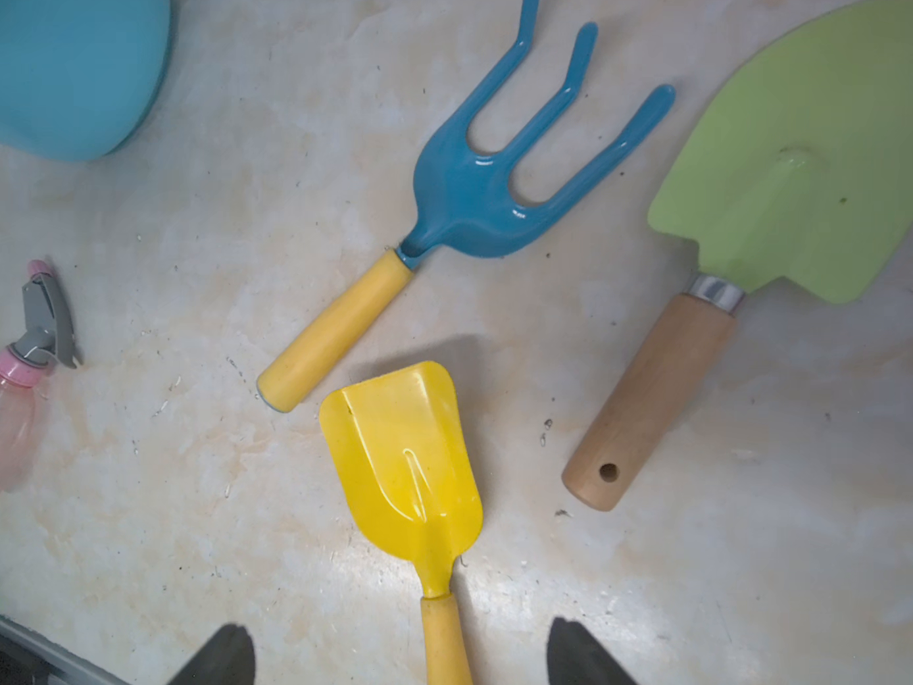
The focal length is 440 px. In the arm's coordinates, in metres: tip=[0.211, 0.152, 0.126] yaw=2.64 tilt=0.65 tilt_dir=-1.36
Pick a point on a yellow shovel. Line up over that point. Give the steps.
Yellow shovel: at (391, 420)
Going straight down, the gripper lands at: (518, 500)
Offset right in the image ≈ -0.056 m
Offset up in the image ≈ 0.032 m
Image right, in the arm's axes = (cos(yaw), sin(yaw)) = (cos(2.64), sin(2.64)) = (-0.877, 0.481)
Image up, in the arm's axes = (-sin(yaw), cos(yaw)) = (-0.481, -0.877)
Move = offset right × image right + offset up × image up = -0.056 × (-0.877, 0.481) + 0.032 × (-0.481, -0.877) = (0.034, -0.055) m
New position = tip + move = (0.211, 0.152) + (0.034, -0.055) = (0.245, 0.097) m
Length of the move = √(0.034² + (-0.055)²) = 0.065 m
Lined up before the move (within 0.02 m)? 0.065 ≥ 0.02, so no
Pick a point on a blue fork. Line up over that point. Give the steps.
Blue fork: at (473, 217)
Going straight down, the gripper lands at: (518, 500)
Offset right in the image ≈ -0.018 m
Offset up in the image ≈ 0.118 m
Image right, in the arm's axes = (cos(yaw), sin(yaw)) = (cos(2.64), sin(2.64)) = (-0.877, 0.481)
Image up, in the arm's axes = (-sin(yaw), cos(yaw)) = (-0.481, -0.877)
Move = offset right × image right + offset up × image up = -0.018 × (-0.877, 0.481) + 0.118 × (-0.481, -0.877) = (-0.041, -0.112) m
New position = tip + move = (0.211, 0.152) + (-0.041, -0.112) = (0.170, 0.040) m
Length of the move = √((-0.041)² + (-0.112)²) = 0.119 m
Lined up before the move (within 0.02 m)? 0.119 ≥ 0.02, so no
